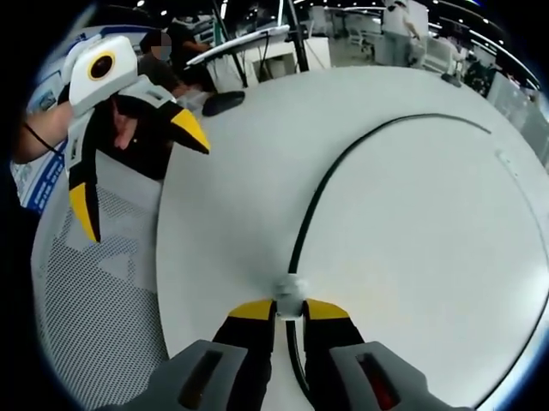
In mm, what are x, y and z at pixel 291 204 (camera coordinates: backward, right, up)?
(-169, 8, 8)

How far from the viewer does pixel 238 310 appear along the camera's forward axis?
0.280ft

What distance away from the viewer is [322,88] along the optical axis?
30.0 cm

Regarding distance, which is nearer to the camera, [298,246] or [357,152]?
[298,246]

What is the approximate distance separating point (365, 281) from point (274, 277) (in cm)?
7.1

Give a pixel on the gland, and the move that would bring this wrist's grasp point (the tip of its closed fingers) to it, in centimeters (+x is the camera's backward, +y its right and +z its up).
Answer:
[290, 288], offset (1.4, 0.1, 1.3)

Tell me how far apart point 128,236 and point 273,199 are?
0.656 ft

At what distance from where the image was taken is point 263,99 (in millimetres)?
311

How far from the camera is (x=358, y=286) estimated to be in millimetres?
120

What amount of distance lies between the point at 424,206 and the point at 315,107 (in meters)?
0.22

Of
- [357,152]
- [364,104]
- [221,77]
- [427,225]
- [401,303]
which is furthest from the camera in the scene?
[221,77]

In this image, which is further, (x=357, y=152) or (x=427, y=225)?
(x=357, y=152)

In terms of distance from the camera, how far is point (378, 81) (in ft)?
0.99

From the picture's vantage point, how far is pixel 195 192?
0.21 metres

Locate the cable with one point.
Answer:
(314, 205)

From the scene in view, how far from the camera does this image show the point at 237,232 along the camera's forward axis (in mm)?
165

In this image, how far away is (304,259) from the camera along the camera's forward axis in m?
0.14

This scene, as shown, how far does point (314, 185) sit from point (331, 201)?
2.5 centimetres

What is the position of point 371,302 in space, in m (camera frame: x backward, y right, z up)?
(-0.111, 0.065, -0.066)
